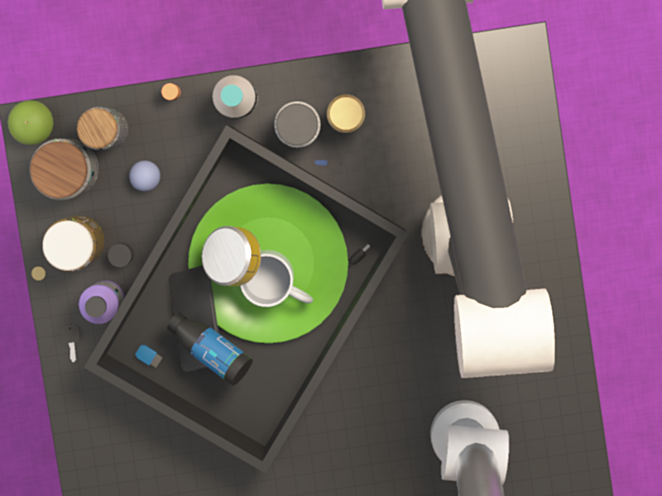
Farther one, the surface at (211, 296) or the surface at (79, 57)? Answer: The surface at (79, 57).
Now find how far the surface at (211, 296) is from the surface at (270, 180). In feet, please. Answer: Around 0.6 ft.
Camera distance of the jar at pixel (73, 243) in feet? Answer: Around 7.8 ft.
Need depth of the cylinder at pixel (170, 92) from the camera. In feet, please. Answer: Around 8.0 ft.
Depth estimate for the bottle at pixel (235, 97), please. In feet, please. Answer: Around 7.6 ft.
